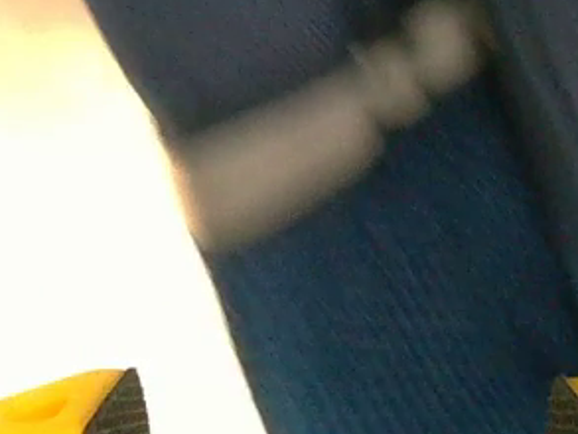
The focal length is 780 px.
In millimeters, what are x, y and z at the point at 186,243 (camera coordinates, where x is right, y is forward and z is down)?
(-21, 162, 5)

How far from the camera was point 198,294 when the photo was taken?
166 mm

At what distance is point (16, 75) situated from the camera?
141 mm

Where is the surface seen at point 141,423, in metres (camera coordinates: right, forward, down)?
(-0.018, 0.098, 0.024)

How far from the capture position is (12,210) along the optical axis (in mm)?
147

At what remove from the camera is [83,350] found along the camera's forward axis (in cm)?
15.9

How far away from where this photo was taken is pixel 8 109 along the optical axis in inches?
5.60

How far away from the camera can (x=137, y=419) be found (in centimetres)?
9.5

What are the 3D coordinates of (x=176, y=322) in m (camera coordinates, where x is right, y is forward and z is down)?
(-0.023, 0.165, 0.021)

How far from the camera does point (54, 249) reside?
0.152 m

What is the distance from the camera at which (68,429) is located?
0.259ft

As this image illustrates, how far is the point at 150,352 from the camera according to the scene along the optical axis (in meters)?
0.165

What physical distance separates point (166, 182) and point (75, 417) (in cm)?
8.0
